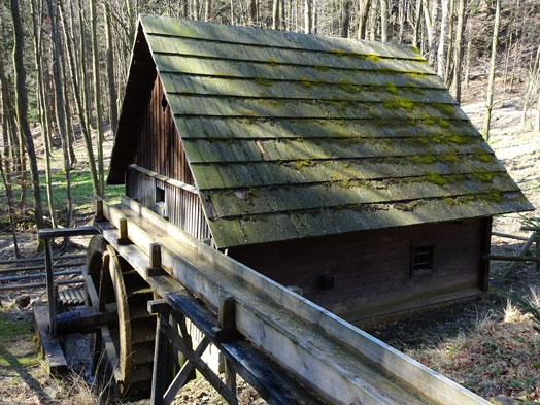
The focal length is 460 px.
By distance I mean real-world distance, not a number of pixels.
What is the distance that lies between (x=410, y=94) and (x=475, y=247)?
3748mm

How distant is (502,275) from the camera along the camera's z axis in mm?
11822

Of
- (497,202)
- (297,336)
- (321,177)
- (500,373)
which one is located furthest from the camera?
(497,202)

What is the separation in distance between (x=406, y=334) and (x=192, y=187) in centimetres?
477

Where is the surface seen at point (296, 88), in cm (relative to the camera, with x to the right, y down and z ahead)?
(53, -230, 919)

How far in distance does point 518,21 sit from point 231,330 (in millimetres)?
45798

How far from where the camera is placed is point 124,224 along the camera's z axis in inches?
269

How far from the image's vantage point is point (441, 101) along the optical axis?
10896mm

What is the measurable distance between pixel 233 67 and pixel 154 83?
1855mm

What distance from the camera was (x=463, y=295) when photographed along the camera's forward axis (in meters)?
9.91

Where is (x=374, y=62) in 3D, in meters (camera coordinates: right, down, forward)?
(2.51, -3.37, 11.05)

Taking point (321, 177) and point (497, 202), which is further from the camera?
point (497, 202)

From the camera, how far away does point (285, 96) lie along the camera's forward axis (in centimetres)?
888

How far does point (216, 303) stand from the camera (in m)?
4.03

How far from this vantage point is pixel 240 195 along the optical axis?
704 cm

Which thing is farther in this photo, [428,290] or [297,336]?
[428,290]

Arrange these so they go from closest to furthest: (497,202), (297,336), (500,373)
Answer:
(297,336) < (500,373) < (497,202)

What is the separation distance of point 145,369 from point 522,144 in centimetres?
2373

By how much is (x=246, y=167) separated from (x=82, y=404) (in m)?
4.37

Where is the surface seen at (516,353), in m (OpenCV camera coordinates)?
(3.79, 2.33, 7.11)

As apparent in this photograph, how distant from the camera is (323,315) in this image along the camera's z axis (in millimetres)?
3111

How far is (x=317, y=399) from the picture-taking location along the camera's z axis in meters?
2.83

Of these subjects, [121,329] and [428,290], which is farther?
[428,290]
